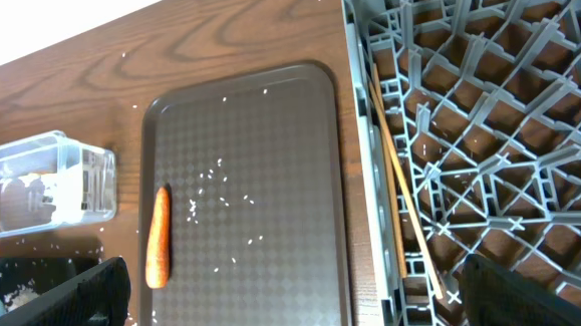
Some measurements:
From the wrist camera, does the black tray seen at (256, 290) show up left or right of the gripper? Tell me briefly.
left
How far left/right must the TCP travel to sit in line with the carrot? Answer in a sentence.
I'd say 0.191 m left.
vertical gripper-frame offset to the black tray seen at (256, 290)? Answer in a sentence.
The black tray seen at (256, 290) is 0.244 m down.
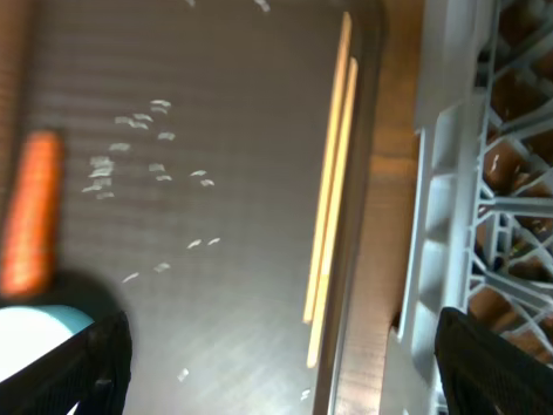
From the wrist camera, does the carrot show up left or right of the gripper? Tell me briefly.
left
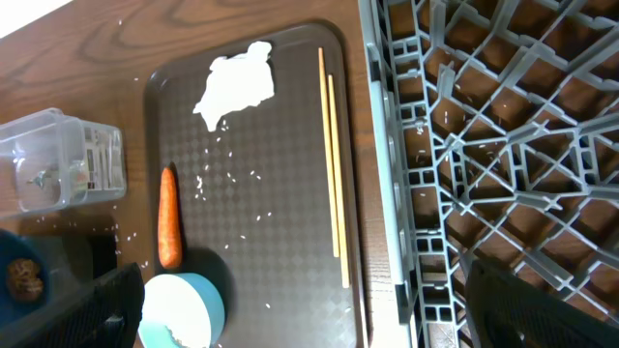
From the wrist camera, does the carrot show up left or right of the gripper? Tell me briefly.
left
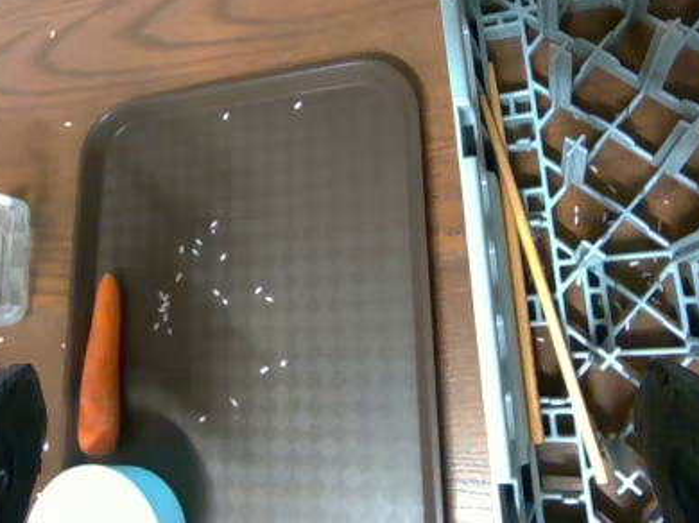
From the wrist camera, does the black tray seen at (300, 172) show up left or right of the gripper? Tell me briefly.
left
